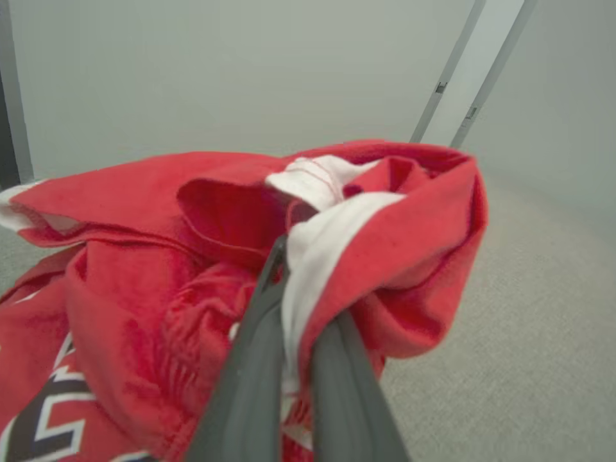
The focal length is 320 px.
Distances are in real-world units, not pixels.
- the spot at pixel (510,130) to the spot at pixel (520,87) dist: 11.2 centimeters
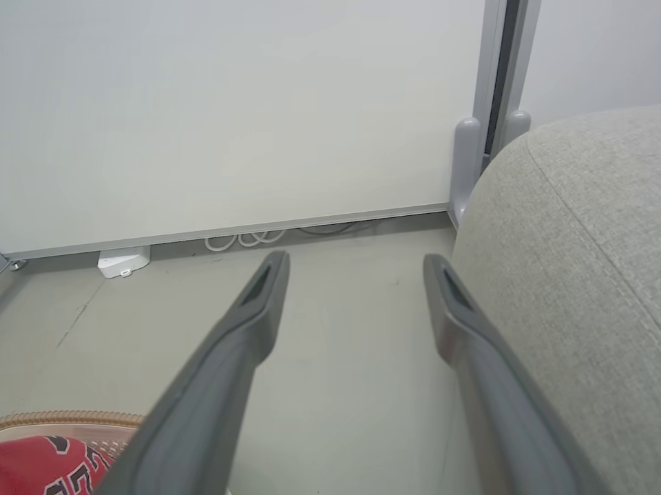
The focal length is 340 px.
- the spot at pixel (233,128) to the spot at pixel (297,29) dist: 17.2 centimeters
